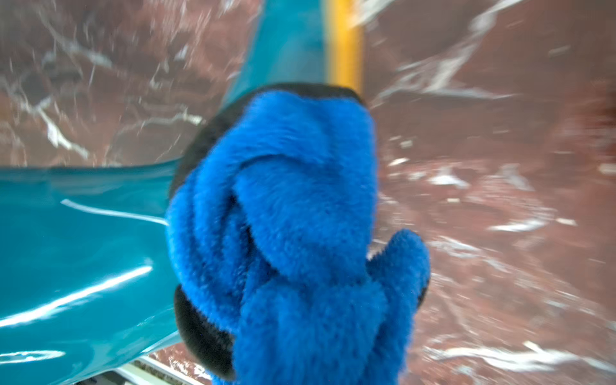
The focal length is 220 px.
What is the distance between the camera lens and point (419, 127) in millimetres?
171

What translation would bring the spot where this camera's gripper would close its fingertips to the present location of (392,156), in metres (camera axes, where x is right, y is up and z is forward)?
(0.074, 0.077, 0.084)

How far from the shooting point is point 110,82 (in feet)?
0.764

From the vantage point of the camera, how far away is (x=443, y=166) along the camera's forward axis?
0.564 feet

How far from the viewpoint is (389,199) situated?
0.186 m

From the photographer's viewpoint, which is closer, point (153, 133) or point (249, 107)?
point (249, 107)

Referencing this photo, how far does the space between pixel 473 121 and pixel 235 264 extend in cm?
19.0

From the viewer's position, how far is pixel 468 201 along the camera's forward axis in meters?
0.172

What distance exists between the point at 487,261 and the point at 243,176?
0.210 metres

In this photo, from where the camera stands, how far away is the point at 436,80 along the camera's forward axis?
0.163 m

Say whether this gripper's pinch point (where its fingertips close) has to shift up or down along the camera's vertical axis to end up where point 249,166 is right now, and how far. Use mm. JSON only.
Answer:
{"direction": "up", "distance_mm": 57}

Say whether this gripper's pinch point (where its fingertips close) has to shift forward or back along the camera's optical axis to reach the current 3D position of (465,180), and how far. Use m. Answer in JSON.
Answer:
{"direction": "forward", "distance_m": 0.075}

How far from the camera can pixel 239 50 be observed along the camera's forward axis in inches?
7.65

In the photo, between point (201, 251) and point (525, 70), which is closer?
point (201, 251)

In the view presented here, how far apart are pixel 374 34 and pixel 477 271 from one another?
7.77 inches

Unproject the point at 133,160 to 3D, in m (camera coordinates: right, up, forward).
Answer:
(-0.191, 0.030, 0.243)

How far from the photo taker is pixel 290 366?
4.9 centimetres

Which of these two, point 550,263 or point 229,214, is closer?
point 229,214

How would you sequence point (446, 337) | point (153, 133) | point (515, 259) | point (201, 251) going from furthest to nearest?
point (153, 133)
point (446, 337)
point (515, 259)
point (201, 251)

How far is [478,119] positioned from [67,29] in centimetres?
41.0

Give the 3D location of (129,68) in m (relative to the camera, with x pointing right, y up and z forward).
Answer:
(-0.181, 0.117, 0.225)

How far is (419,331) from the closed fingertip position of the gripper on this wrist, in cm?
16.6

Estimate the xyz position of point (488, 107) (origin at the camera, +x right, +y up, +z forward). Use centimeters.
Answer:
(13.6, 5.6, 15.8)

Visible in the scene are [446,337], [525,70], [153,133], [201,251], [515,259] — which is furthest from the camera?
[153,133]

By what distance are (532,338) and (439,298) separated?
7.5 cm

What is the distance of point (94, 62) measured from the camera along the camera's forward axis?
23.3 cm

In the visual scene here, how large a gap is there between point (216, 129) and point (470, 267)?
0.706ft
